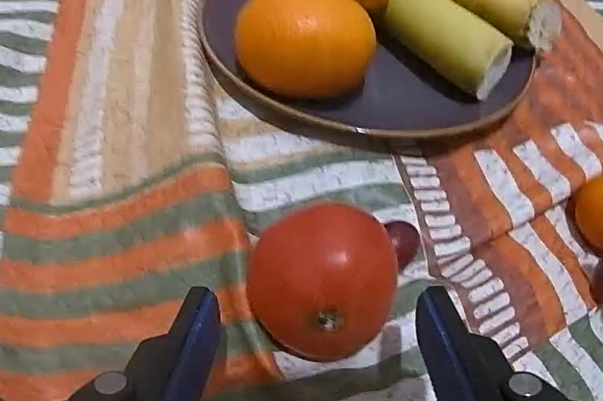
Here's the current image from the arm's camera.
(1) Any idea how wide the large red tomato at (320, 283) is in inches? Number only.
Solution: 1.7
(2) The large red tomato at (320, 283) or the dark round plate: which one is nearer the camera?
Solution: large red tomato
(3) Give the depth of the big orange at (304, 42) relative to the camera. Answer in inches. Number only.
Solution: 7.0
